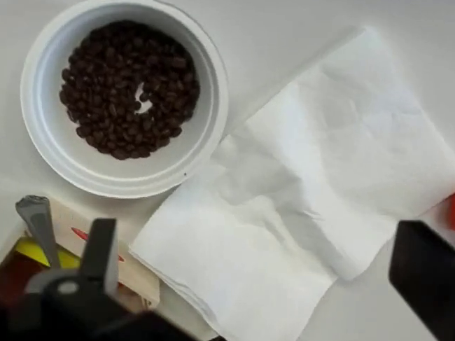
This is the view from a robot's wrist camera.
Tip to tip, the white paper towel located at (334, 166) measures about 258mm.
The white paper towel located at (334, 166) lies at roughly 452mm from the camera.
